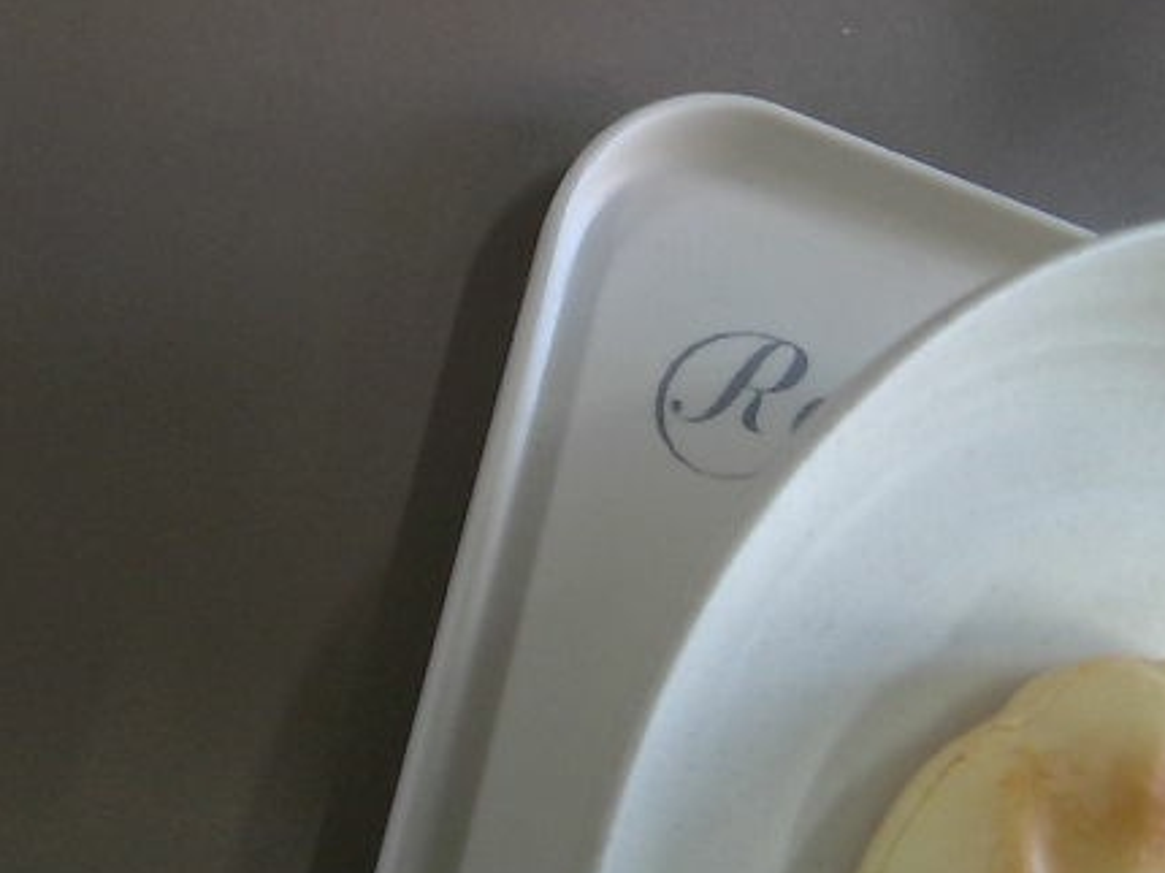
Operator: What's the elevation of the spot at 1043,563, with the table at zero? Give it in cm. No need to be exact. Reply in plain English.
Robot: It's 4 centimetres up.
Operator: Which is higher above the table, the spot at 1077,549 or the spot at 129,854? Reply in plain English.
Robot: The spot at 1077,549 is higher.
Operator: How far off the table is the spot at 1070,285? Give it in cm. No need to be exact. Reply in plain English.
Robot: Its height is 6 centimetres.
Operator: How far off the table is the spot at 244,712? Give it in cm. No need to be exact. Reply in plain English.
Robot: Its height is 0 centimetres.
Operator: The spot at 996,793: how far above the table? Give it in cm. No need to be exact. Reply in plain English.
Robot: It's 4 centimetres up.
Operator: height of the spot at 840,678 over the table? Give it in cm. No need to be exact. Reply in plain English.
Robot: Its height is 3 centimetres.
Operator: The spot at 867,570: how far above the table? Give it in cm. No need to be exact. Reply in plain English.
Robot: Its height is 4 centimetres.
